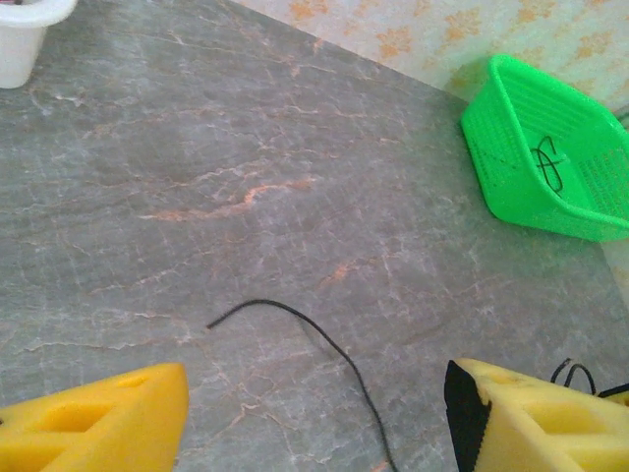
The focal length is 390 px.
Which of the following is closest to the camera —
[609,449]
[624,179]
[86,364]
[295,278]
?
[609,449]

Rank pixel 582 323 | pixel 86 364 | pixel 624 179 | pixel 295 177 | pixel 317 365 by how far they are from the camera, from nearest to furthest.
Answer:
pixel 86 364, pixel 317 365, pixel 295 177, pixel 582 323, pixel 624 179

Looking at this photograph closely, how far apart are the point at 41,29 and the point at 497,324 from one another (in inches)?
19.97

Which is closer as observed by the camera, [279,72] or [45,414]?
[45,414]

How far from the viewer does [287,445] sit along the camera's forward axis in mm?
288

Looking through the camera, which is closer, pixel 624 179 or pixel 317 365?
pixel 317 365

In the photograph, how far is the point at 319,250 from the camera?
37.7 cm

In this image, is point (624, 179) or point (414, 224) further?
point (624, 179)

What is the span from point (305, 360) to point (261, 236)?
4.52 inches

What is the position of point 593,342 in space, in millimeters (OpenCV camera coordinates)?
(398, 149, 538)

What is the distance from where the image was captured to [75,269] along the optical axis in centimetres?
26.9

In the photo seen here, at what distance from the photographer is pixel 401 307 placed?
1.301ft

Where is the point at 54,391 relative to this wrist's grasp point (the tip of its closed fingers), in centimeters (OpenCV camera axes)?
(-15.8, 6.1, 14.2)

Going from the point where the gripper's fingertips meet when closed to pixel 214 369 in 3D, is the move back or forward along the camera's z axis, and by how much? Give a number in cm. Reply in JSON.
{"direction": "forward", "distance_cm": 19.2}

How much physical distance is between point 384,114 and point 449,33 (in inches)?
6.12

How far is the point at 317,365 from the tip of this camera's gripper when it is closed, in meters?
0.245

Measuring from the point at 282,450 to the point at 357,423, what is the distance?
7.0cm

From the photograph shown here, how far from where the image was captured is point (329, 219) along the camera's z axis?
399mm

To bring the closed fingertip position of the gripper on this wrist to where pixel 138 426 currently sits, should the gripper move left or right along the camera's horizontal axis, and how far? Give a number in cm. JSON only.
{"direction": "left", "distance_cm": 3.3}

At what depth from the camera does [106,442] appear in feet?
0.203

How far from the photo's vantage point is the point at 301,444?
29.3 centimetres

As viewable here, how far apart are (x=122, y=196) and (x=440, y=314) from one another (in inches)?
13.15

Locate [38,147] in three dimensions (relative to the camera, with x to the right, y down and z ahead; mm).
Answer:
(-206, -68, 291)

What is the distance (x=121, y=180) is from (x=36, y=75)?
0.112 metres

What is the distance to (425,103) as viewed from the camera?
1.926ft

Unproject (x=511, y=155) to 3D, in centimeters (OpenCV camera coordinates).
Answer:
(25.8, -10.4, 49.1)

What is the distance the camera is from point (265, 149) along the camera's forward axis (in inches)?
15.63
